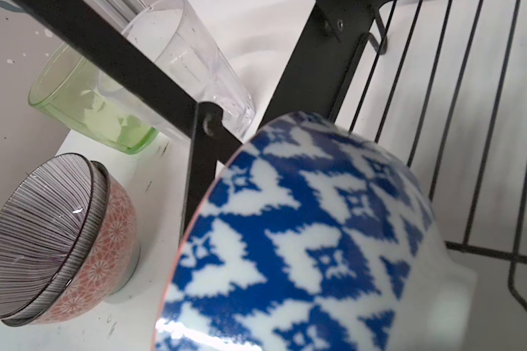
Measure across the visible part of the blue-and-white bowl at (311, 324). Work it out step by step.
True span ≈ 6.8 cm
Edges: (168, 285), (459, 349)
Span in pixels = √((459 − 168)² + (349 − 285)²) = 298 px
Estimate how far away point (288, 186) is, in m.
0.08
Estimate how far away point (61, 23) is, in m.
0.10
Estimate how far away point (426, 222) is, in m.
0.10
